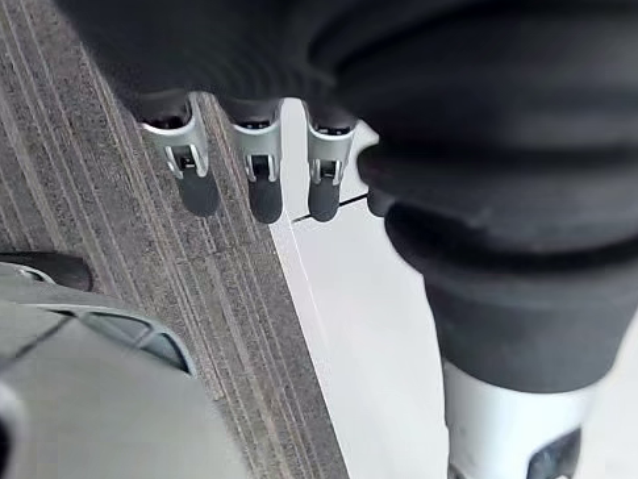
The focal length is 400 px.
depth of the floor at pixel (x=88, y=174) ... 55 cm
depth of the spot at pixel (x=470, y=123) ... 6 cm
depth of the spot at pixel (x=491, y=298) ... 6 cm
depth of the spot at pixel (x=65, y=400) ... 9 cm
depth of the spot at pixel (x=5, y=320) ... 10 cm
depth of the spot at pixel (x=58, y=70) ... 54 cm
